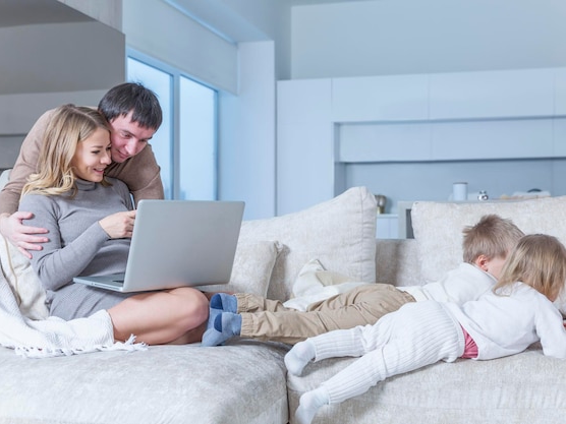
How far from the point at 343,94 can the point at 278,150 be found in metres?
0.79

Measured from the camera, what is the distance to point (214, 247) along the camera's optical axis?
7.31 ft

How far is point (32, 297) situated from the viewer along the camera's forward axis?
2318mm

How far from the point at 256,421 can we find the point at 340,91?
528cm

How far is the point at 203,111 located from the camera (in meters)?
6.68

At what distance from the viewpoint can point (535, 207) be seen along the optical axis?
273 centimetres

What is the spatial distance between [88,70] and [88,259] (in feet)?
7.37

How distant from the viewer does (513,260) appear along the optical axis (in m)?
2.22

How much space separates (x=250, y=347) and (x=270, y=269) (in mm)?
639

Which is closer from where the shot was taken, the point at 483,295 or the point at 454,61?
the point at 483,295

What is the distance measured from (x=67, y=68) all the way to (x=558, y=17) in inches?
186

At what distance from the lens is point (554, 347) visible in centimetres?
203

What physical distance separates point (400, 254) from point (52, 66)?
6.59ft

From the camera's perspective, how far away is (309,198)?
698 centimetres

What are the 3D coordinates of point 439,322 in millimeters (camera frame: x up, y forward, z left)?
(-293, 2055, -413)

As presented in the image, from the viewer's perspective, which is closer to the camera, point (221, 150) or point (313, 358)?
point (313, 358)

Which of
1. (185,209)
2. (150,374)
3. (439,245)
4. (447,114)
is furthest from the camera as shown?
(447,114)

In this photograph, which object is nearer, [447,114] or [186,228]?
[186,228]

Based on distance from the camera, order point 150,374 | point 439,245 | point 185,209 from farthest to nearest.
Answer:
1. point 439,245
2. point 185,209
3. point 150,374

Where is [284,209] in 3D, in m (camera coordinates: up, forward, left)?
(0.02, 7.11, -0.01)

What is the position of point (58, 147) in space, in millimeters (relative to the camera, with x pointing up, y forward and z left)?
(185, 2248, 649)

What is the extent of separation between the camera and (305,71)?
7512 millimetres

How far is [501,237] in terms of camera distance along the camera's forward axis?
2.45 meters
